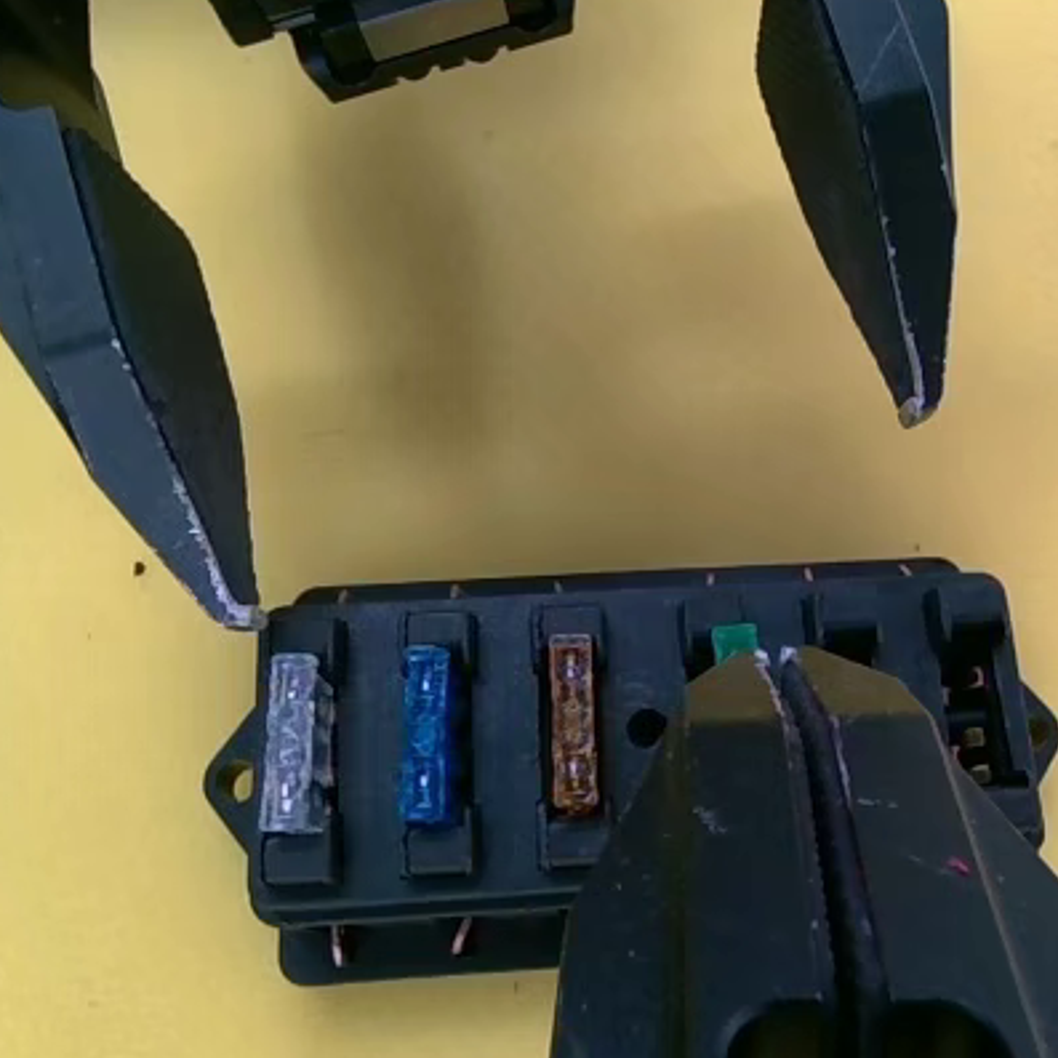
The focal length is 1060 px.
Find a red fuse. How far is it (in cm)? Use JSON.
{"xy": [574, 784], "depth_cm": 11.3}
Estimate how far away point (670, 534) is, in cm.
15.4
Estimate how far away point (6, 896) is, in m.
0.13
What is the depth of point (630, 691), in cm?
12.0
